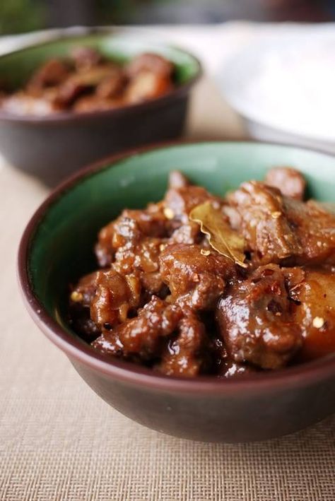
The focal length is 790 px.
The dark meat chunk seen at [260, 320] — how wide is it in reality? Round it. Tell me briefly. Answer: 0.04 meters or so.
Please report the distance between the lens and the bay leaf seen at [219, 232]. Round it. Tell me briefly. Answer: It's about 0.34 meters away.
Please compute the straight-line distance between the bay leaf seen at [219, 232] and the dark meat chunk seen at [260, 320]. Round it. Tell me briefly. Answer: The distance is about 0.06 meters.
